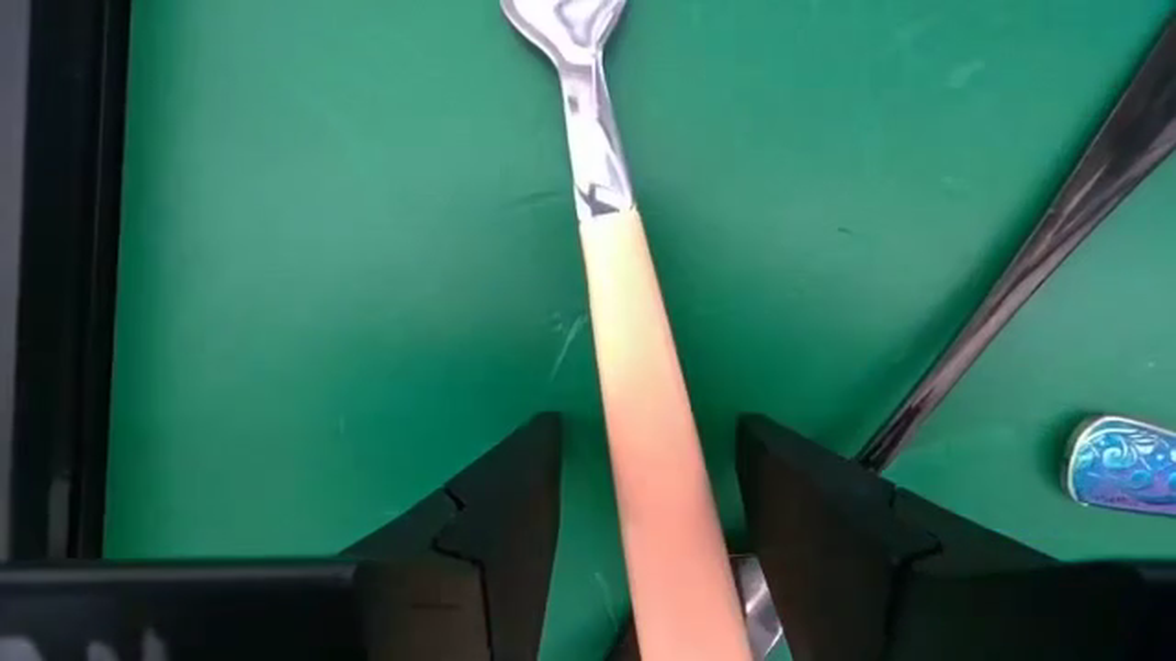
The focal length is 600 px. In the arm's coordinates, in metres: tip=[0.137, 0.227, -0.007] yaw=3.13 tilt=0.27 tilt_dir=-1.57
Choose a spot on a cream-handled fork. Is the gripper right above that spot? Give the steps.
Cream-handled fork: at (634, 393)
Where the gripper would land: (649, 439)
Gap right in the image ≈ -0.003 m
Gap up in the image ≈ 0.011 m
Image right, in the arm's axes = (cos(yaw), sin(yaw)) = (cos(3.13), sin(3.13)) = (-1.000, 0.012)
Image up, in the arm's axes = (-sin(yaw), cos(yaw)) = (-0.012, -1.000)
Move = gap right · image right + gap up · image up = -0.003 · (-1.000, 0.012) + 0.011 · (-0.012, -1.000) = (0.003, -0.011) m
Goal = tip + move = (0.137, 0.227) + (0.003, -0.011) = (0.140, 0.216) m
Length of the move = √(0.003² + (-0.011)²) = 0.011 m
Lined up (within 0.02 m)? 0.011 < 0.02, so yes
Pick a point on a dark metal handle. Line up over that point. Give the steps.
Dark metal handle: at (1039, 267)
Where the gripper would land: (649, 439)
Gap right in the image ≈ 0.070 m
Gap up in the image ≈ 0.032 m
Image right, in the arm's axes = (cos(yaw), sin(yaw)) = (cos(3.13), sin(3.13)) = (-1.000, 0.012)
Image up, in the arm's axes = (-sin(yaw), cos(yaw)) = (-0.012, -1.000)
Move = gap right · image right + gap up · image up = 0.070 · (-1.000, 0.012) + 0.032 · (-0.012, -1.000) = (-0.070, -0.031) m
Goal = tip + move = (0.137, 0.227) + (-0.070, -0.031) = (0.067, 0.196) m
Length of the move = √((-0.070)² + (-0.031)²) = 0.077 m
Lined up already (within 0.02 m)? 0.077 ≥ 0.02, so no
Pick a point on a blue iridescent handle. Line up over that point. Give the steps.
Blue iridescent handle: at (1125, 465)
Where the gripper would land: (649, 439)
Gap right in the image ≈ 0.087 m
Gap up in the image ≈ -0.005 m
Image right, in the arm's axes = (cos(yaw), sin(yaw)) = (cos(3.13), sin(3.13)) = (-1.000, 0.012)
Image up, in the arm's axes = (-sin(yaw), cos(yaw)) = (-0.012, -1.000)
Move = gap right · image right + gap up · image up = 0.087 · (-1.000, 0.012) + (-0.005) · (-0.012, -1.000) = (-0.087, 0.006) m
Goal = tip + move = (0.137, 0.227) + (-0.087, 0.006) = (0.050, 0.233) m
Length of the move = √((-0.087)² + 0.006²) = 0.087 m
Lined up already (within 0.02 m)? 0.087 ≥ 0.02, so no
